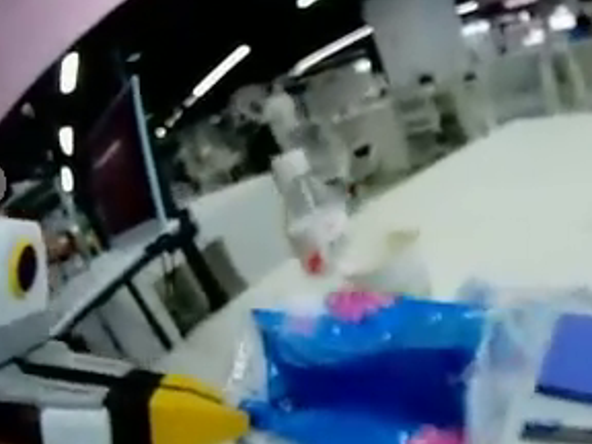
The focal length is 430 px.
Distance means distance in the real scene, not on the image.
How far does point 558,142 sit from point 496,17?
2964 millimetres

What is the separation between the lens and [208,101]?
5.774m

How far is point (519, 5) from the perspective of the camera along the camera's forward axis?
110.65 inches

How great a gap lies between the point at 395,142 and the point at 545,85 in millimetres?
1620

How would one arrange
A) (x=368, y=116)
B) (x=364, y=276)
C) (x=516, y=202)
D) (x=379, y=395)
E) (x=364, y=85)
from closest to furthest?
(x=379, y=395), (x=364, y=276), (x=516, y=202), (x=368, y=116), (x=364, y=85)

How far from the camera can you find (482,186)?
0.644m

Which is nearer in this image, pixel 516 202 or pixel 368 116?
pixel 516 202

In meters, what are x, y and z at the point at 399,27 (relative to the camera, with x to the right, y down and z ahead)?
(1.118, -2.519, 5.130)

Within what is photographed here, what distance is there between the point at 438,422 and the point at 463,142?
12.162 feet

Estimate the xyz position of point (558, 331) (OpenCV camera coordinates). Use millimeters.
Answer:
(175, 73, 249)

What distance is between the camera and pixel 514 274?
0.366 metres

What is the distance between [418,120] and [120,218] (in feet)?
11.240

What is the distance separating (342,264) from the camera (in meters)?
0.383

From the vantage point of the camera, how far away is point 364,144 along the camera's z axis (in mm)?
3952

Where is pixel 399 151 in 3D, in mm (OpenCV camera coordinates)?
(931, -668, 3955)

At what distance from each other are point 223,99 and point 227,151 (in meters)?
0.841

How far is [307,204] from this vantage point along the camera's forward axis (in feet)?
1.306

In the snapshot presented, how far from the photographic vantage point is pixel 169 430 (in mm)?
167

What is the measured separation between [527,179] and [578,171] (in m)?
0.080

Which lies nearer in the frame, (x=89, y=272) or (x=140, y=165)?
(x=140, y=165)

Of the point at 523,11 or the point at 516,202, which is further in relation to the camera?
the point at 523,11

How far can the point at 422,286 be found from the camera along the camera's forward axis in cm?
33.9

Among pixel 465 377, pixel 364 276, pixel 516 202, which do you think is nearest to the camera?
pixel 465 377
